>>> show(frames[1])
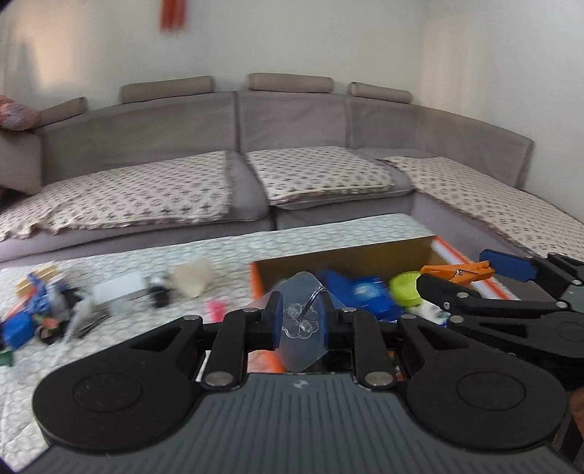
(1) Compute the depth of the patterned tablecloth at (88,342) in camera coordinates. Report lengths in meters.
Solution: Approximately 0.28 m.
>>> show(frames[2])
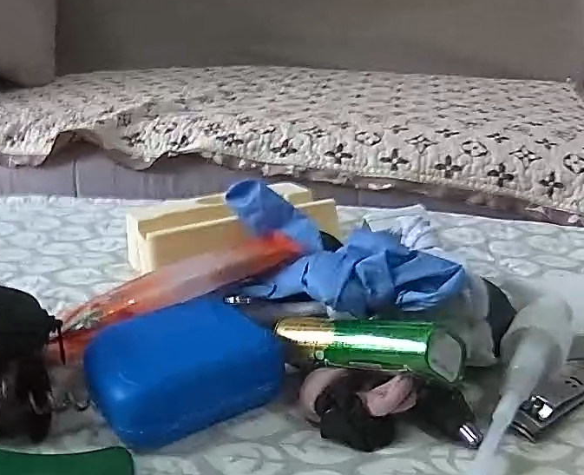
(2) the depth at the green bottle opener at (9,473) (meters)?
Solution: Approximately 0.20 m.
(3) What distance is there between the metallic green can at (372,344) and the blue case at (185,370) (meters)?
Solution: Approximately 0.07 m.
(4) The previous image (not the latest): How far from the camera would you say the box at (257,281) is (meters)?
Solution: Approximately 0.29 m.
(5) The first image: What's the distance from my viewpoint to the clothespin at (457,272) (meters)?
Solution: Approximately 0.17 m.
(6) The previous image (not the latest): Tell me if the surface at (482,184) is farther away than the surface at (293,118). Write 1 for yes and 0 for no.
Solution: 0
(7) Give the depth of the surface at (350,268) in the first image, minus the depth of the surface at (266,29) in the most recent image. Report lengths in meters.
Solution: -1.09 m.
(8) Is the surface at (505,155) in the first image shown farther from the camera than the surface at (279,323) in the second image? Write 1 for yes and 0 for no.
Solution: 1
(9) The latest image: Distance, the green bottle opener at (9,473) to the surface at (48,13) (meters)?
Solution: Approximately 1.34 m.
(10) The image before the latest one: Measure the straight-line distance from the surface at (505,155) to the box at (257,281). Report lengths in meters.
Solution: Approximately 1.71 m.
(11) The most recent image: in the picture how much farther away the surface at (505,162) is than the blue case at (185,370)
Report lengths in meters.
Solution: Approximately 0.56 m.
